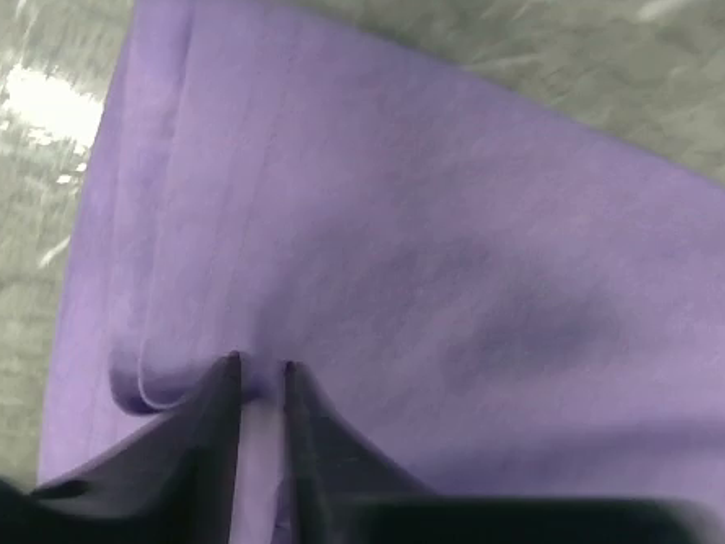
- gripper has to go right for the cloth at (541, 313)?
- yes
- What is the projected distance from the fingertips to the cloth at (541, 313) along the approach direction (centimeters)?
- 1.8 centimeters
